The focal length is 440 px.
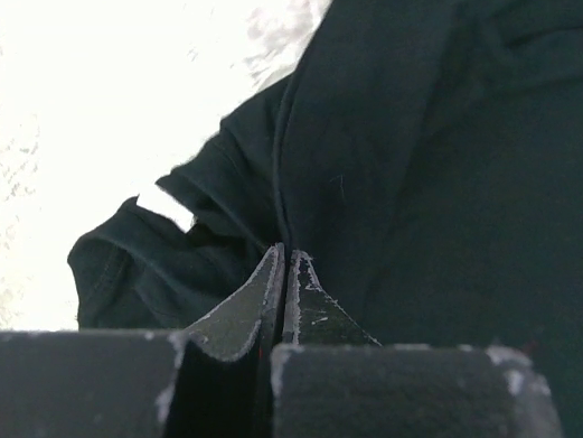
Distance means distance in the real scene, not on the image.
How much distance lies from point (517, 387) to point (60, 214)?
0.256 metres

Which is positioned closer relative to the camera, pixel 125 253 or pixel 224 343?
pixel 224 343

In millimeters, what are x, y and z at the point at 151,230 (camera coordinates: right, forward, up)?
(-72, 230, -6)

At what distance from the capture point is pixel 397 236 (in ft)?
0.822

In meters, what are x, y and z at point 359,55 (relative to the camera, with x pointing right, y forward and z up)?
(0.036, 0.225, 0.085)

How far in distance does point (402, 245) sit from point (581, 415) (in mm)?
163

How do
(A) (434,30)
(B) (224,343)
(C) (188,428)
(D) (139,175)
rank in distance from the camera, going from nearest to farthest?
(C) (188,428) → (B) (224,343) → (A) (434,30) → (D) (139,175)

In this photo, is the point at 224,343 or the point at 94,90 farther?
the point at 94,90

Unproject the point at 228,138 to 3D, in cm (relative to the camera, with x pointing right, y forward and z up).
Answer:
(-3.3, 22.9, 4.2)

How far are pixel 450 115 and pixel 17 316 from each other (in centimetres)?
26.5

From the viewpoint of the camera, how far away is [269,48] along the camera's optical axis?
237 millimetres

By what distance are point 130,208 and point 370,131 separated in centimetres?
13.4

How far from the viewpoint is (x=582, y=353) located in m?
0.265

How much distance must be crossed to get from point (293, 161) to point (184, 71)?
3.08 inches

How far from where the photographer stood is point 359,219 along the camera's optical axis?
0.245 meters

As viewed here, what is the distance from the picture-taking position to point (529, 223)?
253 millimetres

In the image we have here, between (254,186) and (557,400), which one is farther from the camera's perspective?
(557,400)

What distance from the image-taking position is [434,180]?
0.246m

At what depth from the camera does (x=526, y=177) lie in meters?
0.250

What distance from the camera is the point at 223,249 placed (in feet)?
0.750

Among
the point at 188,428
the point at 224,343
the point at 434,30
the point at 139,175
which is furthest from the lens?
the point at 139,175

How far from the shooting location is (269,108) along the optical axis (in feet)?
0.752

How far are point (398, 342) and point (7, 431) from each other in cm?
24.9
